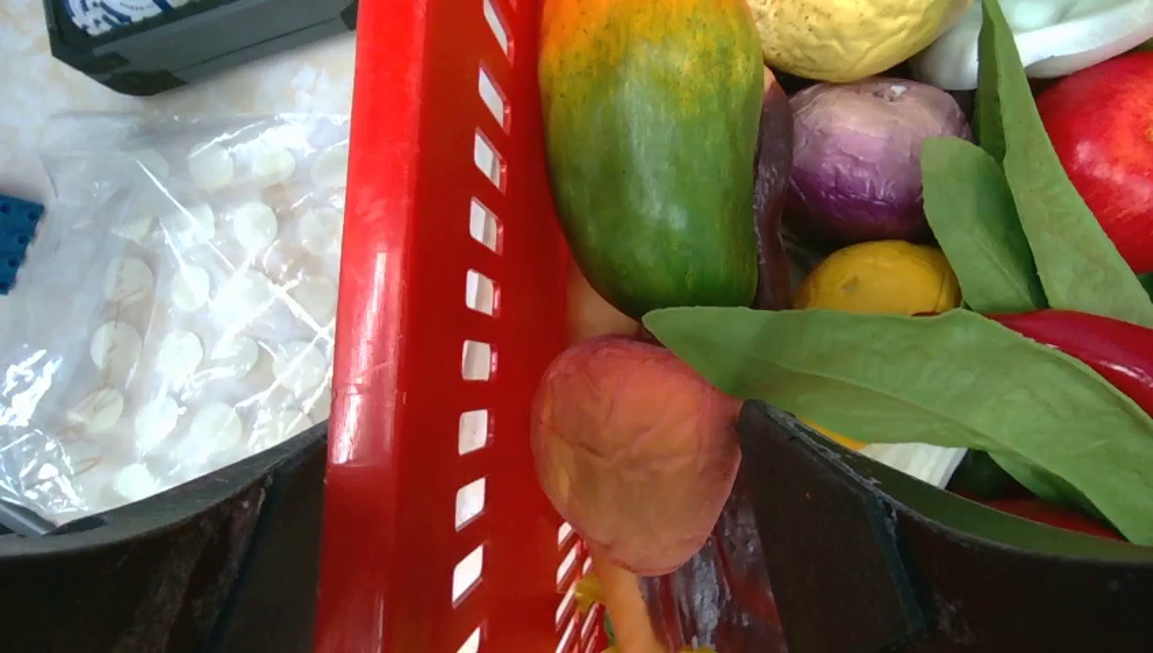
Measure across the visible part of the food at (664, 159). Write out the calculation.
True size ≈ 5.6 cm
Edges: (548, 159), (752, 159)
Size in pixels = 752 - 548 = 204 px
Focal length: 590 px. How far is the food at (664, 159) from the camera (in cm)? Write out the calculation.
Distance = focal length · true size / size in pixels = 590 · 5.6 / 204 = 16.2 cm
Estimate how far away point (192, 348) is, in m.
0.359
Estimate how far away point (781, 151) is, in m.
0.190
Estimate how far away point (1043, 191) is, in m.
0.175
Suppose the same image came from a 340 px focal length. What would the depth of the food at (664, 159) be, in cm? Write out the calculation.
Distance = focal length · true size / size in pixels = 340 · 5.6 / 204 = 9.3 cm
